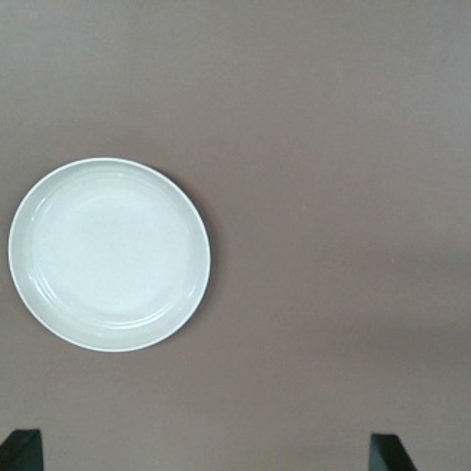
The gripper-frame move from the fingertips to the beige plate located at (111, 254) is 12 cm to the left, 0 cm up and 41 cm forward.
